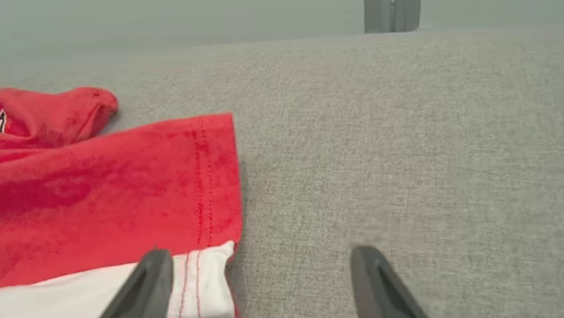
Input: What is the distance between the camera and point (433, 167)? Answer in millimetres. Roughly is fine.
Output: 206
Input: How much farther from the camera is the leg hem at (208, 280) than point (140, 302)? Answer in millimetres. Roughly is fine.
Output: 58
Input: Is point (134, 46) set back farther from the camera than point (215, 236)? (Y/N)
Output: Y.
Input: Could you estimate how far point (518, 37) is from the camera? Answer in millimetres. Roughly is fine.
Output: 319
